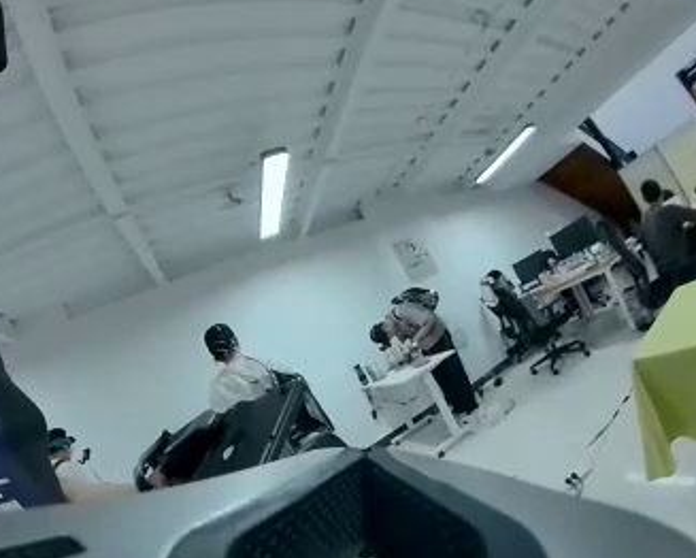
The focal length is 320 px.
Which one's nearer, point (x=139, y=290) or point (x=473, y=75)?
Point (x=473, y=75), I think.
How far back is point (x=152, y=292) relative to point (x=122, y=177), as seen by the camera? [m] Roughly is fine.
That's about 1.3 metres.
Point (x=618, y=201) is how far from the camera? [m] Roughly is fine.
5.4 metres or so.
